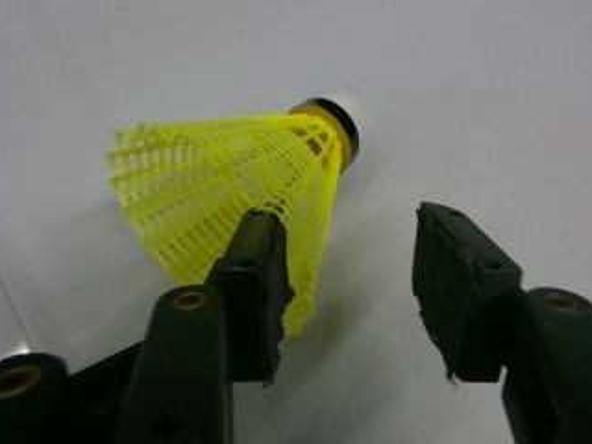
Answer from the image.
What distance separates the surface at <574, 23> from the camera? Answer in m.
It's 0.193 m away.
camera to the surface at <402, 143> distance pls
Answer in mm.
It's about 157 mm away.
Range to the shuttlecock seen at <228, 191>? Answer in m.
Its depth is about 0.126 m.
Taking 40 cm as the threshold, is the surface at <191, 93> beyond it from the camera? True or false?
False.
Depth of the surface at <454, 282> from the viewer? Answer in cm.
7.9 cm from the camera.
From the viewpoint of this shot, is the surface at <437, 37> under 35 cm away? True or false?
True.
